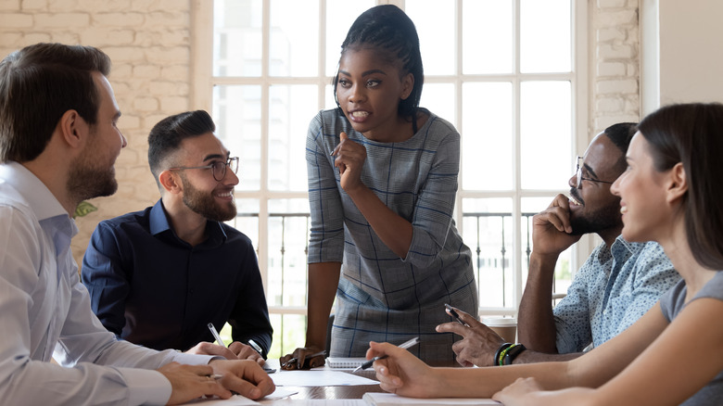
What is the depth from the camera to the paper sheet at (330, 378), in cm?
138.9
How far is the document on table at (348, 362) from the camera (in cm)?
170.2
